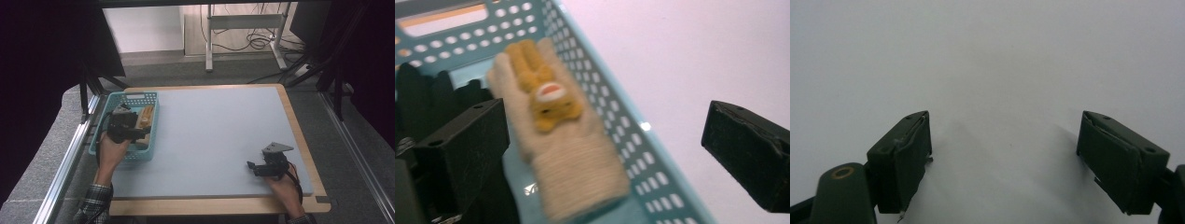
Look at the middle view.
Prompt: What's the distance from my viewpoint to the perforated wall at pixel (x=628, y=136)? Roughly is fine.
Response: 0.16 m.

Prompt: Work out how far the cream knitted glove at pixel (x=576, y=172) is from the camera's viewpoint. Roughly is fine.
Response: 0.16 m.

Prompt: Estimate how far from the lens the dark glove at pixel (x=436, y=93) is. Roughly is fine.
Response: 0.20 m.

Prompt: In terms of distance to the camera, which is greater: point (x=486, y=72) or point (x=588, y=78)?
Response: Point (x=486, y=72).

